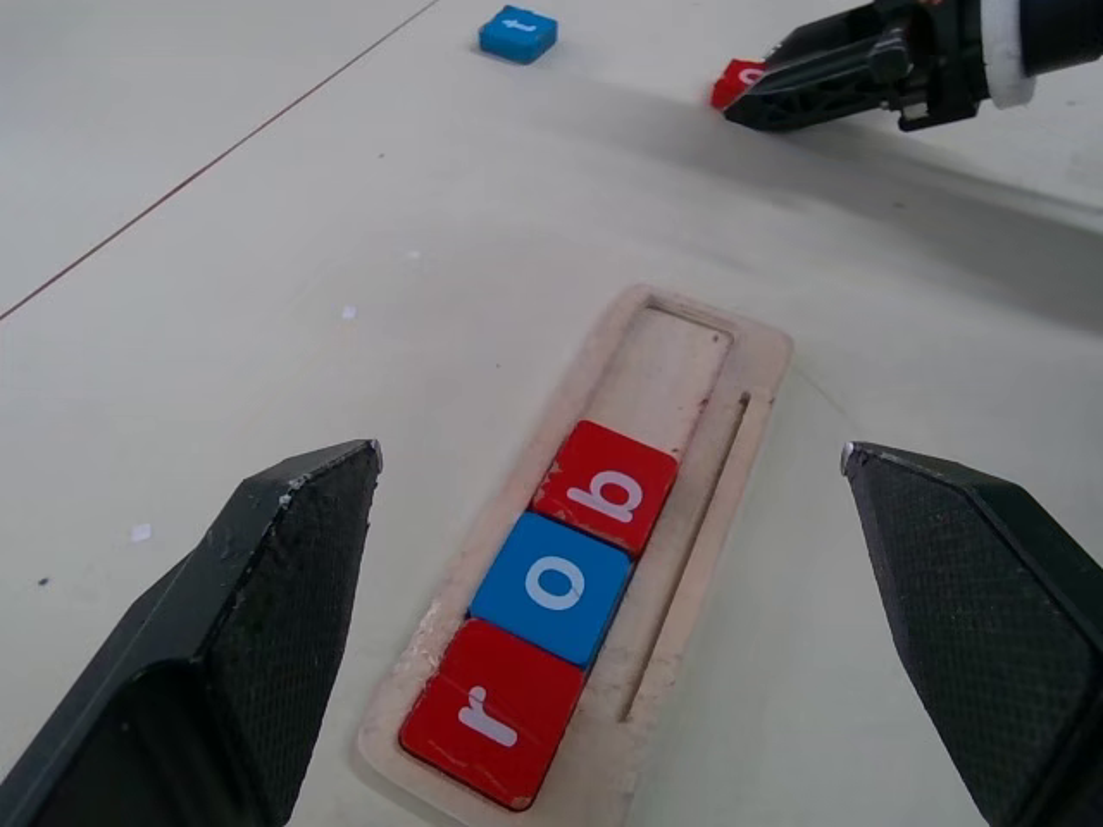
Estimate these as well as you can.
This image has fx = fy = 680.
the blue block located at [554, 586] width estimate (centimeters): 3.1
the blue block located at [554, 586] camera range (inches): 6.5
